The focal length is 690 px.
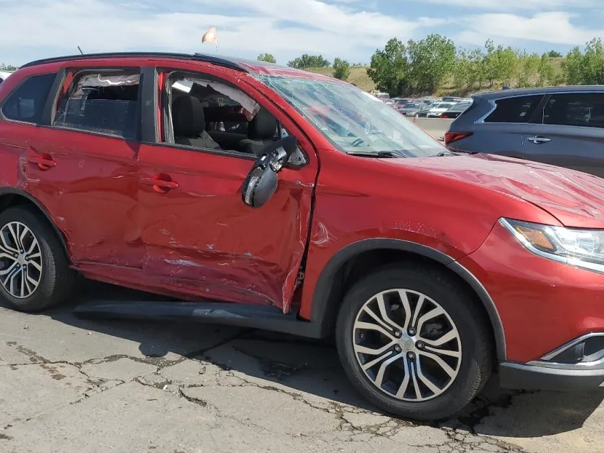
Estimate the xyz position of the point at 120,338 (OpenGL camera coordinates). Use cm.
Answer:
(-121, -74, -461)

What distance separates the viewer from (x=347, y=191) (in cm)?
356

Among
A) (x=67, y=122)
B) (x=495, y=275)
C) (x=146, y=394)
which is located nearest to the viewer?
(x=495, y=275)

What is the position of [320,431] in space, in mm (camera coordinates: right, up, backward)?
(90, -997, -3381)

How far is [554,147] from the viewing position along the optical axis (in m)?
8.59

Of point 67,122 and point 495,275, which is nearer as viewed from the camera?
point 495,275

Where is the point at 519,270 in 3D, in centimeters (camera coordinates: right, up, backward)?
(97, -20, -310)

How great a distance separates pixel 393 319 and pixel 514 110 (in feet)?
20.5

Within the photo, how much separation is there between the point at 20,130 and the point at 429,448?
358 centimetres

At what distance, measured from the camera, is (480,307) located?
327 cm

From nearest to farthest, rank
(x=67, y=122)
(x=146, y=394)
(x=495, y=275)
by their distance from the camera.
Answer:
(x=495, y=275) → (x=146, y=394) → (x=67, y=122)

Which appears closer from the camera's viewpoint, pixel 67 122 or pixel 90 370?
pixel 90 370

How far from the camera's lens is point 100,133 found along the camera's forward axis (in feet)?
15.1

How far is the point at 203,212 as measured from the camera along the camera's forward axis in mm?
4058

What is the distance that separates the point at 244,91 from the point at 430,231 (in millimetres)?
1516

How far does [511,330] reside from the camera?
3165mm

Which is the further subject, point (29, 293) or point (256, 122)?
point (29, 293)

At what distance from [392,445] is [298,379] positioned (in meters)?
0.88

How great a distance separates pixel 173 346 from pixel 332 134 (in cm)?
173

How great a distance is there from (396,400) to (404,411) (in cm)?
7

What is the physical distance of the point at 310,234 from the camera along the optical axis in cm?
367

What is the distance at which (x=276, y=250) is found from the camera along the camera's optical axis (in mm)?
3811

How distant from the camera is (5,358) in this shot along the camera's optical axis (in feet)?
13.9
